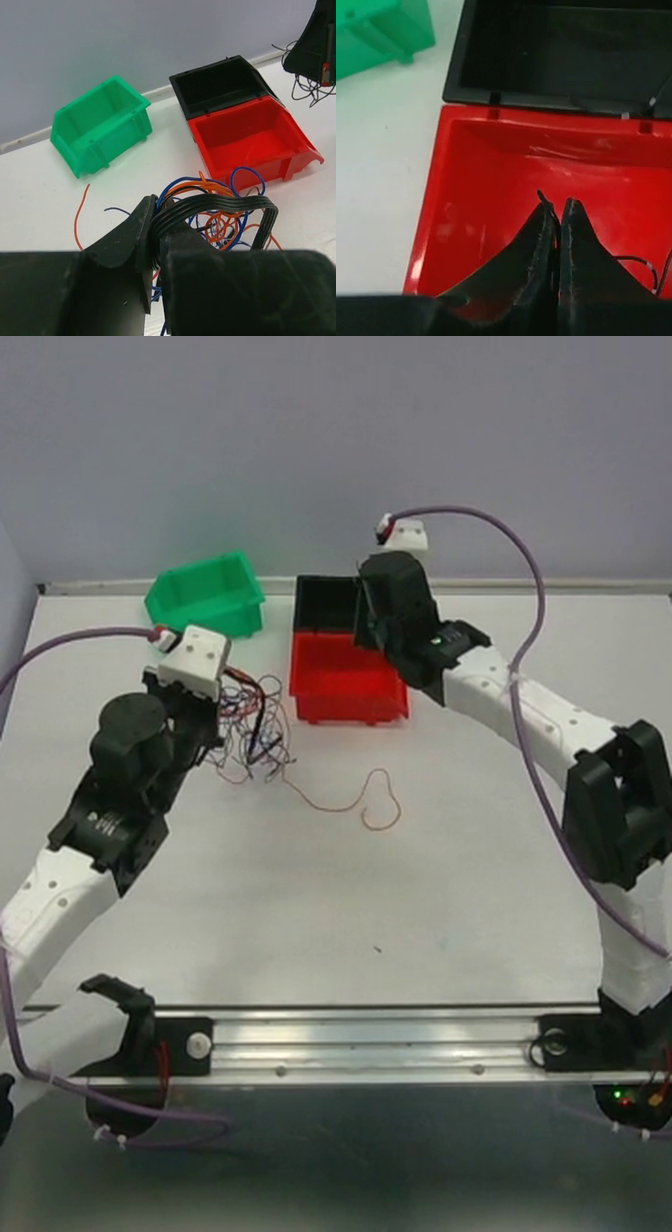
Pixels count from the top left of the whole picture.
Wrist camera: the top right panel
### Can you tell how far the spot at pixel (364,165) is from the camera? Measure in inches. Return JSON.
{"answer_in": 15.5}

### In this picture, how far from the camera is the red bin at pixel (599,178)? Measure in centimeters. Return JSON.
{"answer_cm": 32.5}

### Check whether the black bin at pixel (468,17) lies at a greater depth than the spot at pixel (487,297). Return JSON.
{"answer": true}

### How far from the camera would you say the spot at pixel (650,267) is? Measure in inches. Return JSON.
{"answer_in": 11.8}

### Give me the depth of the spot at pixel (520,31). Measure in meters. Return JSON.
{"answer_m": 0.365}

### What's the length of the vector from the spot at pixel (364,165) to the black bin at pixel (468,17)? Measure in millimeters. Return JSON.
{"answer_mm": 158}

